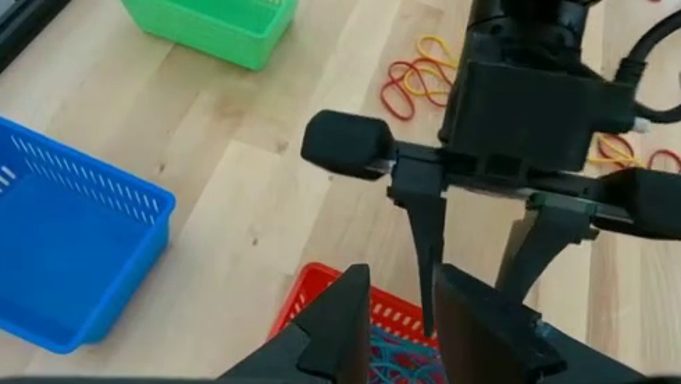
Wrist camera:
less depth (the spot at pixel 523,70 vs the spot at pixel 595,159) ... The spot at pixel 523,70
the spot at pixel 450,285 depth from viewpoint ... 3.5 inches
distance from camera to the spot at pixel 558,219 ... 7.7 inches
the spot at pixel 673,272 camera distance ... 15.0 inches
